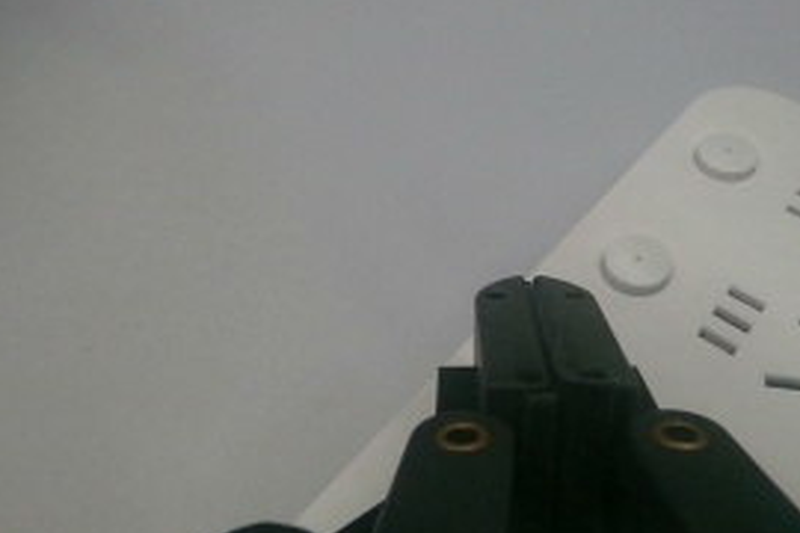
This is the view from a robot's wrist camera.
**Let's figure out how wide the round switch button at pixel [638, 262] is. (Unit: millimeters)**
14 mm

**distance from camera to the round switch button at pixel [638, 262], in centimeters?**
13 cm

